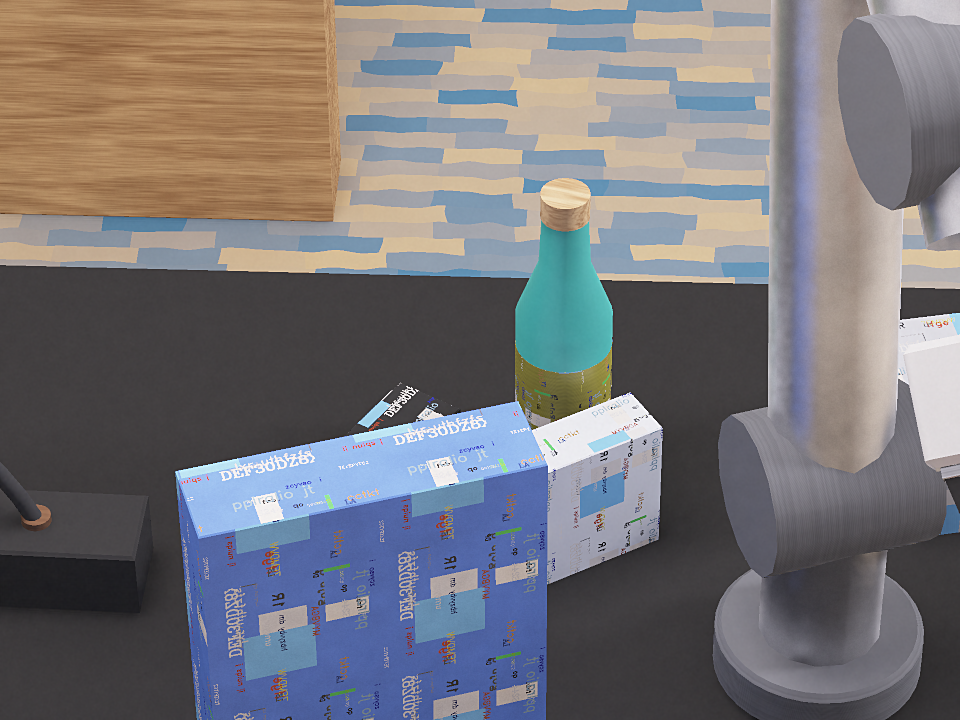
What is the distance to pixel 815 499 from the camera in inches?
77.49

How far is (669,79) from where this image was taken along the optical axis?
12.018 ft

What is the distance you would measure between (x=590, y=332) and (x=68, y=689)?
0.382m

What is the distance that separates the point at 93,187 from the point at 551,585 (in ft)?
4.592

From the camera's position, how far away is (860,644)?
2068 millimetres

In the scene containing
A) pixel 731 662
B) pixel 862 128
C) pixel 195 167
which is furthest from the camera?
pixel 195 167

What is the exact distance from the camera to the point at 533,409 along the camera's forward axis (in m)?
2.177

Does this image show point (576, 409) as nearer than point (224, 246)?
Yes

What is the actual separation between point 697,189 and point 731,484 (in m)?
1.511

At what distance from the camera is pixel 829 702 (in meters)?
2.052

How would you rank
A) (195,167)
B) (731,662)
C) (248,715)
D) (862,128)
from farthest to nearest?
(195,167)
(731,662)
(248,715)
(862,128)

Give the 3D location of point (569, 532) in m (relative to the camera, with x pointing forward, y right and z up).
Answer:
(2.152, 0.055, -0.106)

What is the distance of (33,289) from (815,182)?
715 millimetres

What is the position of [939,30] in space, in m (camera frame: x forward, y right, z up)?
(1.687, 0.221, 0.159)

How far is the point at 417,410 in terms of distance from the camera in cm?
223.8

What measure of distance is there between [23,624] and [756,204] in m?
1.498

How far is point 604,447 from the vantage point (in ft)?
6.973

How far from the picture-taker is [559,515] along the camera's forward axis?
2138 mm

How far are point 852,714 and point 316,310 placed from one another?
514 millimetres

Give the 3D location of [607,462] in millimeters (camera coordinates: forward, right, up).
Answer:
(2132, 78, -62)

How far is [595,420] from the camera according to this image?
2.144m

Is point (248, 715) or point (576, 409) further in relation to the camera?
point (576, 409)
